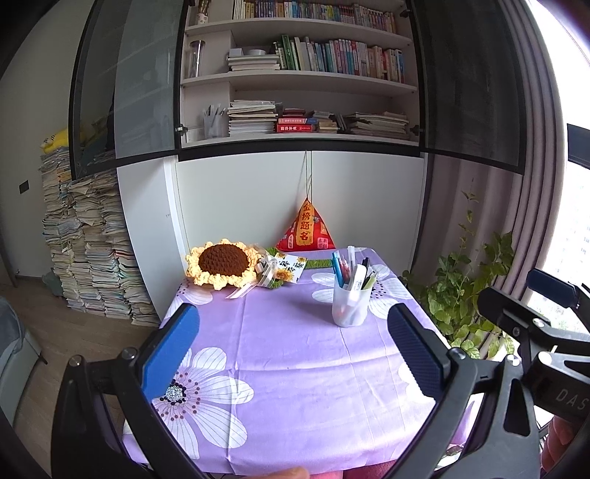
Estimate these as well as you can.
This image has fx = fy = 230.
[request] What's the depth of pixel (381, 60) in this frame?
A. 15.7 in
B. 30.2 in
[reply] B.
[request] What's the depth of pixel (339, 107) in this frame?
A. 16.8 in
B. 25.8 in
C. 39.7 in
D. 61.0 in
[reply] C.
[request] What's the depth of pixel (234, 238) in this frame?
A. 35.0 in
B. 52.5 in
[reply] A.
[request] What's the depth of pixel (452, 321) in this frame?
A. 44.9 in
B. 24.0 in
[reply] B.
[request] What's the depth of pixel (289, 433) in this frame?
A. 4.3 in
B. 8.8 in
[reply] B.
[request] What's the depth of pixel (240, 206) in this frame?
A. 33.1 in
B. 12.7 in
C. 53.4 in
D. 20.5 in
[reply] A.
